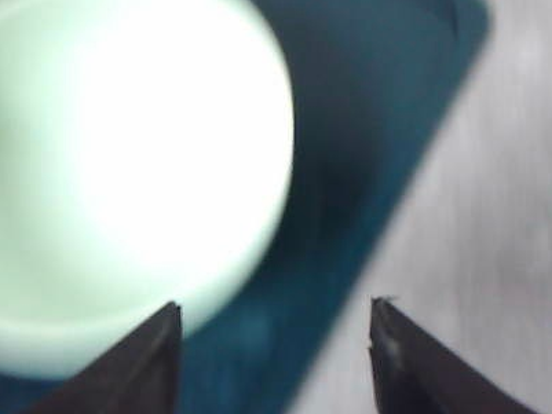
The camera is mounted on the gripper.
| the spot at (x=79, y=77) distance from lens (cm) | 22.6 |
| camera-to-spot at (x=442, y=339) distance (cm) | 22.1 |
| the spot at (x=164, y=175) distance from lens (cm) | 23.9 |
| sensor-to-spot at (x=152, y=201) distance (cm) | 23.8 |
